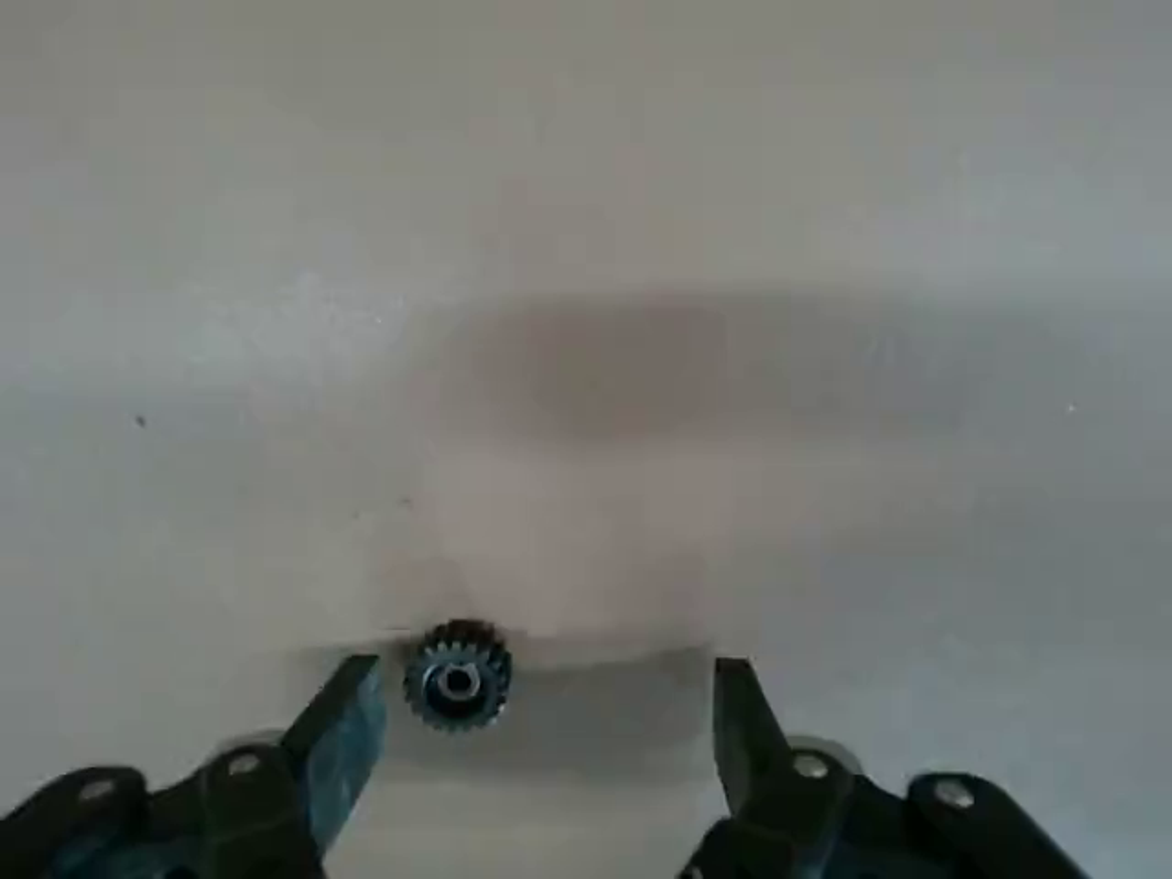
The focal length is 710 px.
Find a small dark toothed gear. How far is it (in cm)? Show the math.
Pixel: (458, 678)
Edges: (447, 728), (469, 621)
Span in pixels = √((469 - 447)² + (728 - 621)²) = 109 px
Physical span ≈ 2.2 cm
Depth = focal length × physical span / span in pixels = 710 × 2.2 / 109 = 14.3 cm
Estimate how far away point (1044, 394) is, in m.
0.15
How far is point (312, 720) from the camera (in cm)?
11.7
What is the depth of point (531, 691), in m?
0.16
